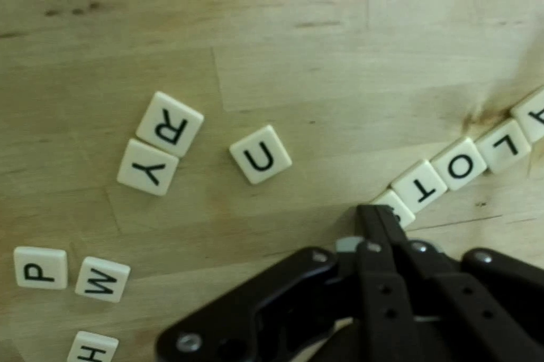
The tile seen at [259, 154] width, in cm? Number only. 1.9
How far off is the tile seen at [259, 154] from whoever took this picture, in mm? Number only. 151
